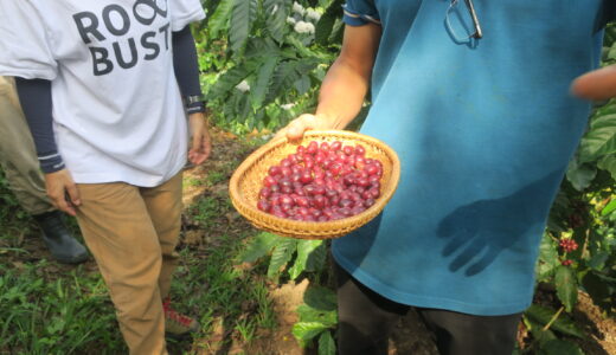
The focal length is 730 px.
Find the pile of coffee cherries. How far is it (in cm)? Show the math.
Location: (321, 182)
Endpoints: (258, 194), (382, 172)
Size in the image = sqrt((382 - 258)**2 + (194 - 172)**2) = 126 px
True size ~ 22.4 cm
Distance = focal length * true size / size in the image = 730 * 22.4 / 126 = 129.8 cm
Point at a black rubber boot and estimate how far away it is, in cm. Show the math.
Location: (61, 239)
Endpoints: (42, 214), (78, 263)
Size in the image = sqrt((78 - 42)**2 + (263 - 214)**2) = 61 px
True size ~ 17.9 cm
Distance = focal length * true size / size in the image = 730 * 17.9 / 61 = 214.2 cm
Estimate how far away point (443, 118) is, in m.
1.101
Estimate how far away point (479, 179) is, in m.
1.103
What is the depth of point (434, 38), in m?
1.090
